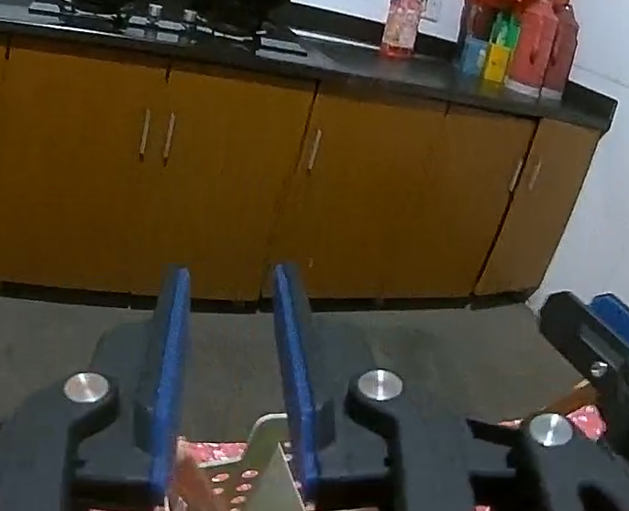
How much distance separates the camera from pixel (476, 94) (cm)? The depth is 157.1 centimeters.
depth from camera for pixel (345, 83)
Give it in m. Its depth is about 1.373 meters.
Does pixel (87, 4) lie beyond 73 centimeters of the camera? yes
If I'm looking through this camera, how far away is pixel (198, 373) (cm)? Its depth is about 137.9 centimeters.
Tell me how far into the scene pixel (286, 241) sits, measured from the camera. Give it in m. About 1.567 meters from the camera.
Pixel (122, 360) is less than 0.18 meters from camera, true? yes
